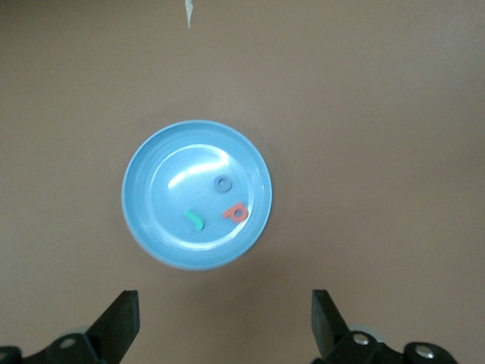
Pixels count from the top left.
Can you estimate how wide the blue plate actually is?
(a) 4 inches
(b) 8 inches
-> b
